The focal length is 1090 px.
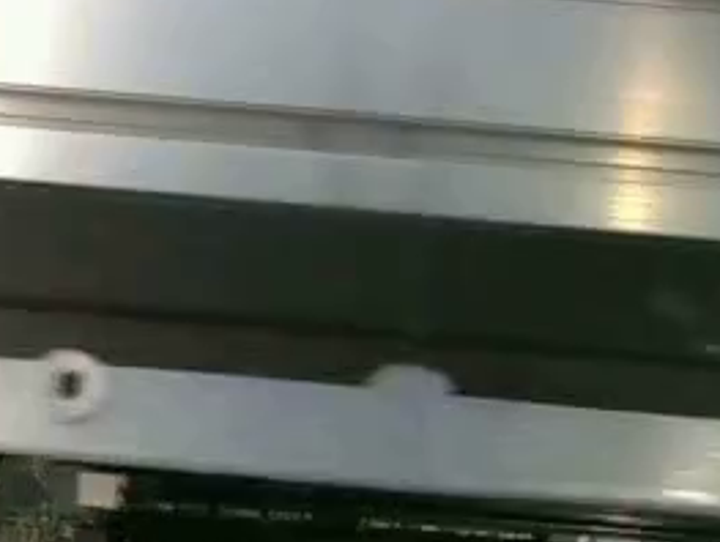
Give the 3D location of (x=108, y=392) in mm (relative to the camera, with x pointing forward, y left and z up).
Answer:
(72, 17, -8)

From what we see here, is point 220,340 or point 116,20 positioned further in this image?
point 116,20

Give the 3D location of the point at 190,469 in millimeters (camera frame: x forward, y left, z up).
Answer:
(74, 12, -14)

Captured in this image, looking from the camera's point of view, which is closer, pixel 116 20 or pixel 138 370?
pixel 138 370

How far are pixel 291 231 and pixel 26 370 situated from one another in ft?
0.07

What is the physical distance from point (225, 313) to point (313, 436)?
0.01m

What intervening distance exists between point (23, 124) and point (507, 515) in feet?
0.44

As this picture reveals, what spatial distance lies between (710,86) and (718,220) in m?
0.03

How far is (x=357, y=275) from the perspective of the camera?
7.4cm

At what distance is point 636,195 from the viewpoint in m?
0.26

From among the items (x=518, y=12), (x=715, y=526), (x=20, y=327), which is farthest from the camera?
(x=518, y=12)

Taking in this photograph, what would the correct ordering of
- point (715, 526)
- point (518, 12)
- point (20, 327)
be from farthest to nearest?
1. point (518, 12)
2. point (715, 526)
3. point (20, 327)

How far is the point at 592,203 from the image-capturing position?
0.26m

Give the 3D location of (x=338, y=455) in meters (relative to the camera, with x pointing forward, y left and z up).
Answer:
(0.075, 0.002, -0.013)

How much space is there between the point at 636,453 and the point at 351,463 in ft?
0.06

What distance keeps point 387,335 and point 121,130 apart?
178 mm

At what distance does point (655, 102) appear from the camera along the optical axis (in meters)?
0.26

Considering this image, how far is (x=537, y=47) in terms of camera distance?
258mm

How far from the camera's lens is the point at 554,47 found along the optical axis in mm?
258

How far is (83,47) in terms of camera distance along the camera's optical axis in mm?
240

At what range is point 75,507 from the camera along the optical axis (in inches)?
8.38

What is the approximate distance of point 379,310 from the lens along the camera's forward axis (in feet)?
0.24

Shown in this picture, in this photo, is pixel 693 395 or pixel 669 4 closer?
pixel 693 395
